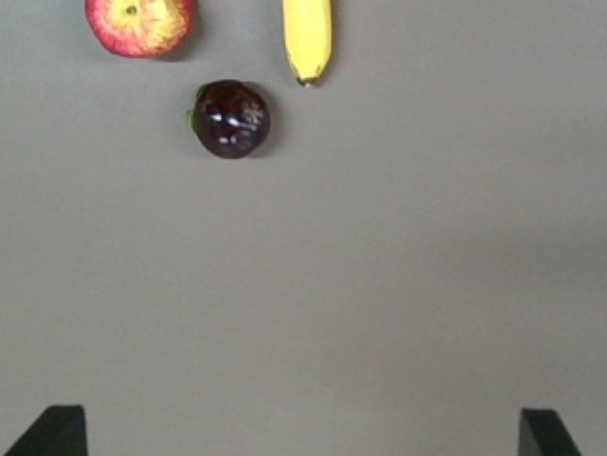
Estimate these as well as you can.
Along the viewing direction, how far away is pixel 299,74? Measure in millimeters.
560 mm.

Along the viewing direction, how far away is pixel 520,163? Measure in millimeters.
577 mm.

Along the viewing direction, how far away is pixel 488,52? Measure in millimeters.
559 mm.

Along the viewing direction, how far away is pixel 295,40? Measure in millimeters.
547 mm.

